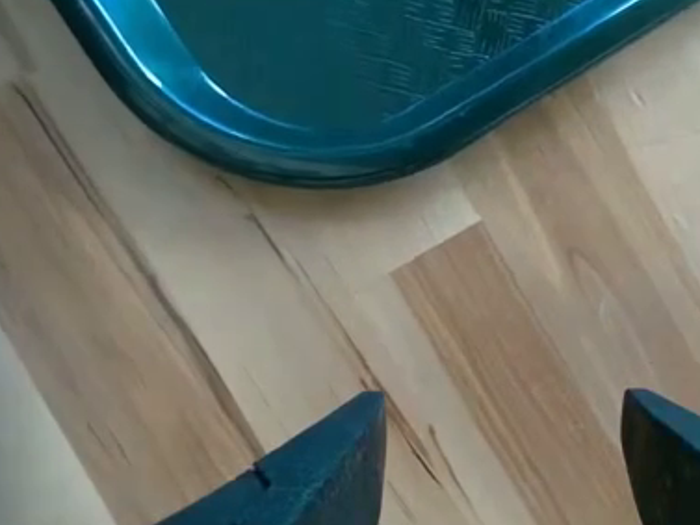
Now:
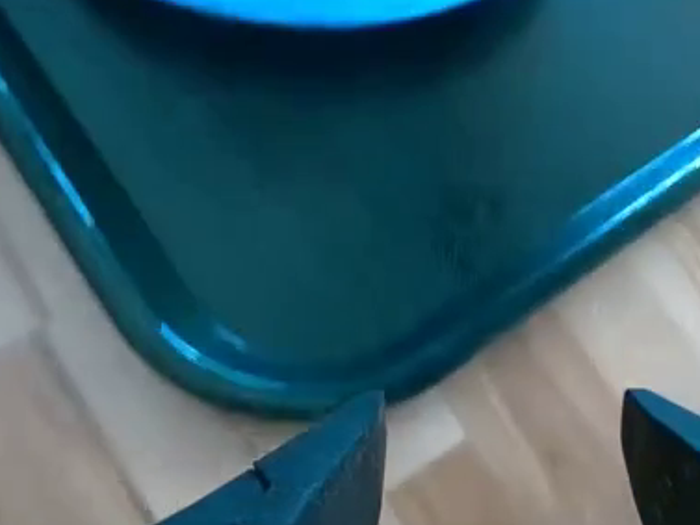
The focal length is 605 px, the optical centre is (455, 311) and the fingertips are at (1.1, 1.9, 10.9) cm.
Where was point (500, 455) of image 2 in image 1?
[512, 241]
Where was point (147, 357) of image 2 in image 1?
[141, 117]
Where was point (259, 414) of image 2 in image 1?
[261, 179]
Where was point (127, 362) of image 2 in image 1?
[118, 115]
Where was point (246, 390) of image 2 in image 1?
[245, 157]
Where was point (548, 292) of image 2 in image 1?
[583, 61]
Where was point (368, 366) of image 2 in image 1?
[373, 133]
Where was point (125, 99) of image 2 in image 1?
out of view
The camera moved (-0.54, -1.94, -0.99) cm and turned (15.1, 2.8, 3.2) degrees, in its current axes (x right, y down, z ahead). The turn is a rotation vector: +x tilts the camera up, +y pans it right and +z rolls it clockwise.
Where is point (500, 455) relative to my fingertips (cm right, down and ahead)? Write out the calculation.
Match in image 1: (512, 241)
Lens distortion: small
Without the rotation = (512, 241) rotated by (-15.1, -2.8, -3.2) degrees = (483, 399)
Shift in y = 399 - 455 = -56 px
Pixels from centre = 399 - 311 = 88 px
Depth = (focal length * move down - pixels from centre * move ahead) / shift = (605 * (-1.94) - 88 * (-0.99)) / (-56) = (-1173.7 - (-87.12)) / (-56) = -1086.58 / (-56) = 19.4 cm
Right of the camera = (x - centre x) * depth / focal length = (500 - 455) * 19.4 / 605 = 1.4 cm
Down from the camera = (y - centre y) * depth / focal length = (455 - 311) * 19.4 / 605 = 4.6 cm
From the fingertips = (right, down, depth) - fingertips = (1.4, 4.6, 19.4) - (1.1, 1.9, 10.9) = (0.3, 2.7, 8.5) cm
Between the fingers? no
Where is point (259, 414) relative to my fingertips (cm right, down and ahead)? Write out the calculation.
Match in image 1: (261, 179)
Lens distortion: small
Without the rotation = (261, 179) rotated by (-15.1, -2.8, -3.2) degrees = (229, 351)
Shift in y = 351 - 414 = -63 px
Pixels from centre = 351 - 311 = 40 px
Depth = (focal length * move down - pixels from centre * move ahead) / shift = (605 * (-1.94) - 40 * (-0.99)) / (-63) = (-1173.7 - (-39.6)) / (-63) = -1134.1 / (-63) = 18.0 cm
Right of the camera = (x - centre x) * depth / focal length = (259 - 455) * 18.0 / 605 = -5.8 cm
Down from the camera = (y - centre y) * depth / focal length = (414 - 311) * 18.0 / 605 = 3.1 cm
From the fingertips = (right, down, depth) - fingertips = (-5.8, 3.1, 18.0) - (1.1, 1.9, 10.9) = (-6.9, 1.2, 7.1) cm
Between the fingers? no
